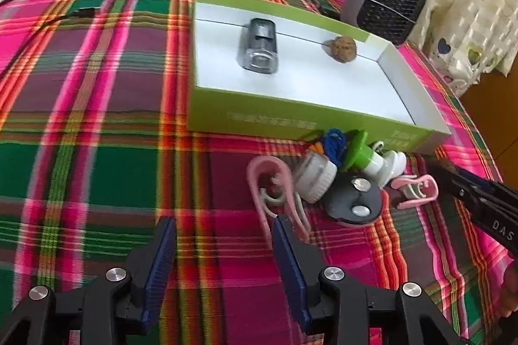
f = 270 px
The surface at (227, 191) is 0.0 centimeters above the table.
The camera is 13.0 centimeters above the table.
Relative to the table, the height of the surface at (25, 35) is 0.0 centimeters.
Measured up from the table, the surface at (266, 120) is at 1.8 centimeters.
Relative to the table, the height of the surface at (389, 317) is 6.5 centimeters.
